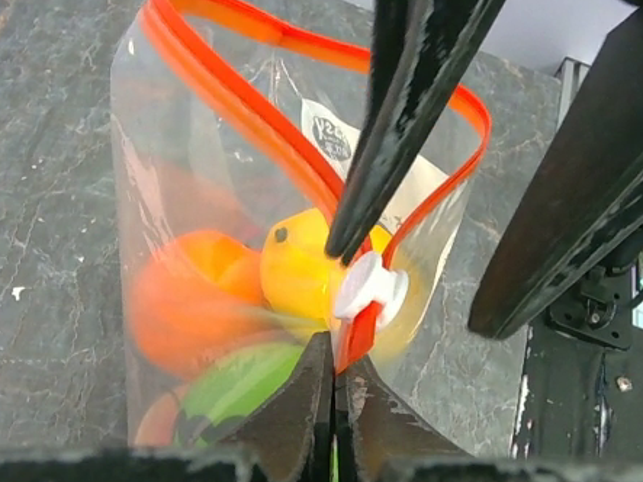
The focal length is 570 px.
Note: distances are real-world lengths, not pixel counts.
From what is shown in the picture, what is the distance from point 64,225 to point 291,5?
0.39 meters

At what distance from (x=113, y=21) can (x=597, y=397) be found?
0.57m

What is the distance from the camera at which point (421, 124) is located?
8.7 centimetres

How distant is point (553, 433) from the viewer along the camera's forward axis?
15.07 inches

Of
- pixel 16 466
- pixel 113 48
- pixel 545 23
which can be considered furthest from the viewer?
pixel 545 23

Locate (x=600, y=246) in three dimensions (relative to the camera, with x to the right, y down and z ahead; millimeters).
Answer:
(46, 1, 91)

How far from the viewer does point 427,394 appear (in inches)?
15.24

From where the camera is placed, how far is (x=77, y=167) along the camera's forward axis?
0.46 meters

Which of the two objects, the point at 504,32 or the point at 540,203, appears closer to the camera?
the point at 540,203

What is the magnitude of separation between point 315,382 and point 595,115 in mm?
69

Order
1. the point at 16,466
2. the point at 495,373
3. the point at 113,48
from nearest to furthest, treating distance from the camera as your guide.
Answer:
the point at 16,466
the point at 495,373
the point at 113,48

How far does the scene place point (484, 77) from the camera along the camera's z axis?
2.120 ft

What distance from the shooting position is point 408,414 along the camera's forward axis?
8.9 centimetres

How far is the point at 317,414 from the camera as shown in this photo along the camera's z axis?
0.09 m

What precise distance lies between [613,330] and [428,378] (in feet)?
0.54

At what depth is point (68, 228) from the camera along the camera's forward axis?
16.68 inches

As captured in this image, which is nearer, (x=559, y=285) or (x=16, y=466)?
(x=16, y=466)

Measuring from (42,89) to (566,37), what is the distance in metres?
0.57

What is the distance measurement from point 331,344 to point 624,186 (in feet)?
0.24

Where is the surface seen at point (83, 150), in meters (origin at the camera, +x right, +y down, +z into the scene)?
(-0.195, -0.074, 0.474)

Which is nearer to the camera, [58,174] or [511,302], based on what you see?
[511,302]

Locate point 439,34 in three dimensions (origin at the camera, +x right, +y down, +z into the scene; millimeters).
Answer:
(16, -29, 80)

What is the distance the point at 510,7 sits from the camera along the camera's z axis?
662mm
